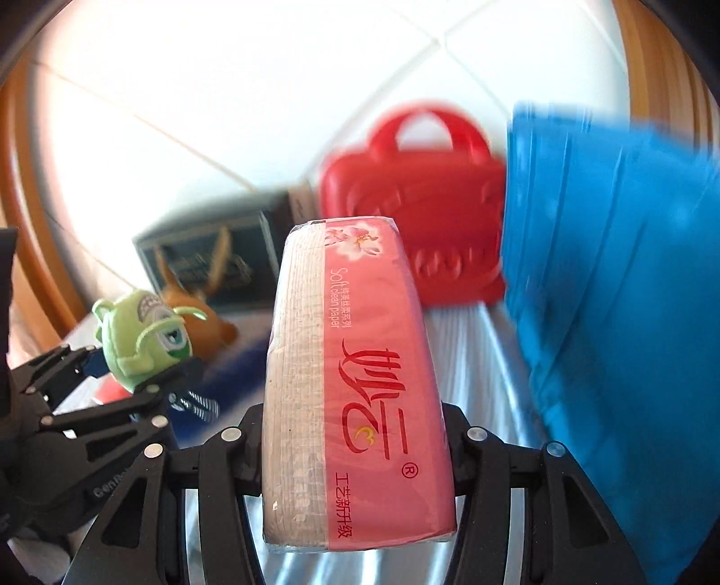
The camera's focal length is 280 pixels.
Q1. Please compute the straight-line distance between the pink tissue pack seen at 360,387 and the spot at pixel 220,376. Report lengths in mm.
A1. Close to 296 mm.

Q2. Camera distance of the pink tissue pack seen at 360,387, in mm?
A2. 84 mm from the camera.

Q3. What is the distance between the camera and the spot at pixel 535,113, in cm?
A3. That's 16.2 cm.

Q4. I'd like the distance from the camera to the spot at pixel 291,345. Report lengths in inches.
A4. 3.8 in.

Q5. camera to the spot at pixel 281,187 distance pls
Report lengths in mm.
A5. That's 436 mm.

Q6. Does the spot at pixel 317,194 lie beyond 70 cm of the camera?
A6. no

